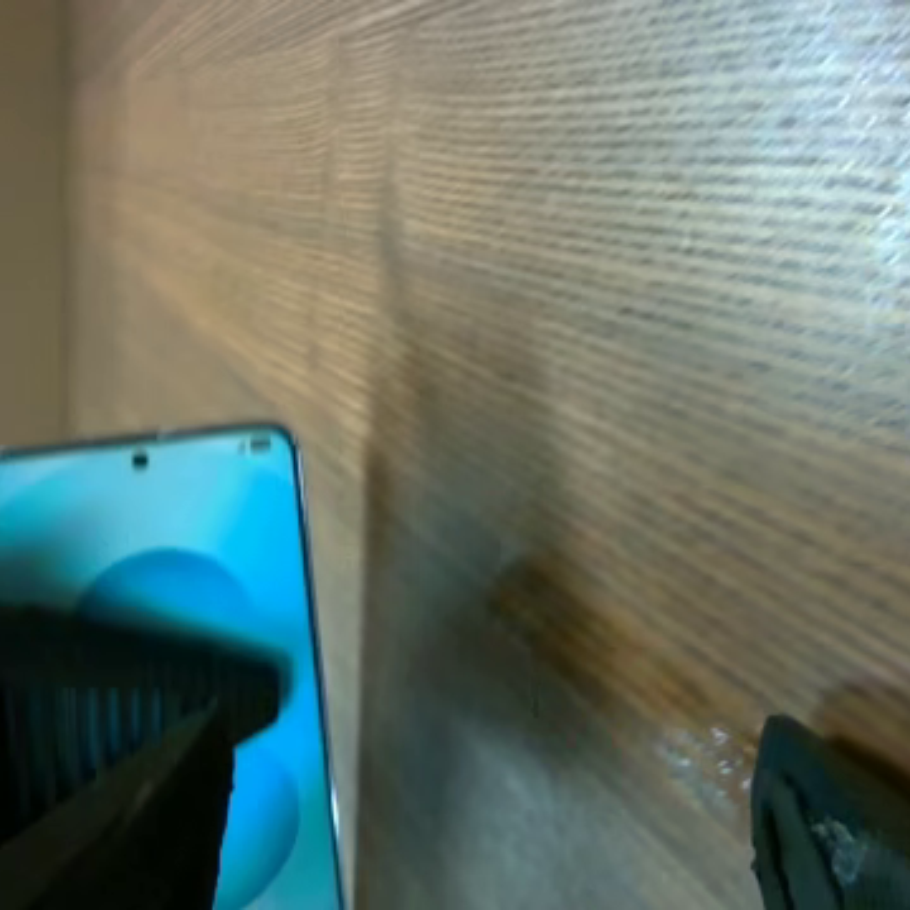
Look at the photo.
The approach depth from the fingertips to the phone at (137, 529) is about 68 millimetres.
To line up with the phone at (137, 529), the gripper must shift left.
